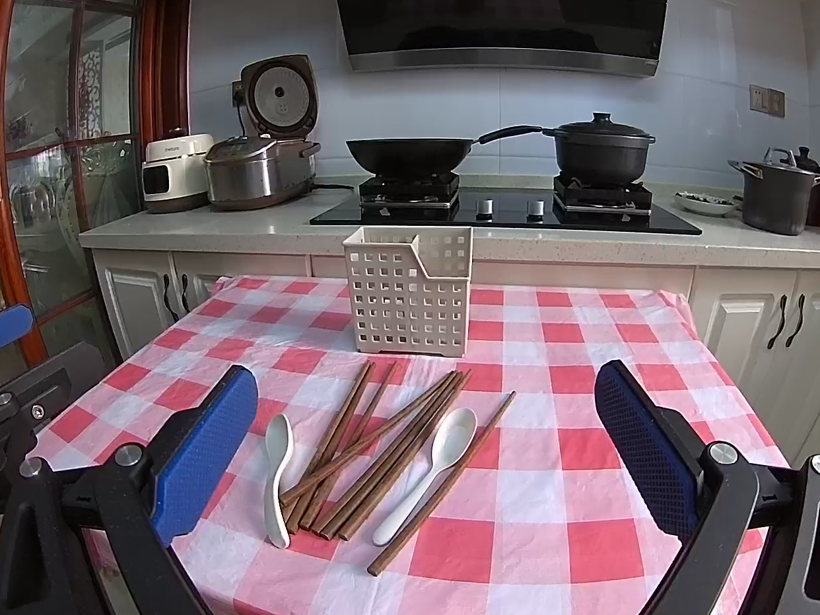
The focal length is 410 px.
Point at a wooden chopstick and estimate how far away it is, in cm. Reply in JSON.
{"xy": [430, 505], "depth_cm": 27.8}
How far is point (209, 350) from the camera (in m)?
0.510
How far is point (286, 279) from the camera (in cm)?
77.9
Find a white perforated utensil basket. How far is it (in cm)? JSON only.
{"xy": [408, 275], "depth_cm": 47.2}
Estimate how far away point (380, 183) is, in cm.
93.4
